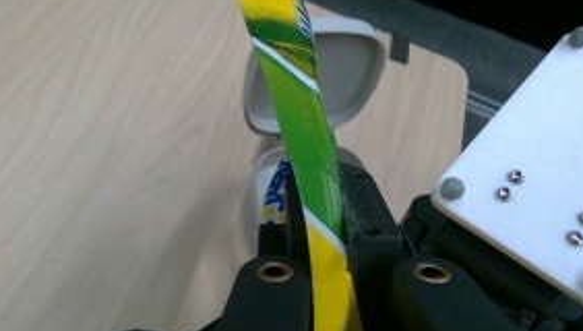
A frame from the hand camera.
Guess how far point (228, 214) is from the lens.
Around 350 mm.
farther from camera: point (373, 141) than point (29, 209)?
yes
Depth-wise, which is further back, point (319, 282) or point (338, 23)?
Point (338, 23) is further.
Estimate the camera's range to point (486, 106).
That's 1403 mm.
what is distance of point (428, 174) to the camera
It's roughly 418 mm from the lens.
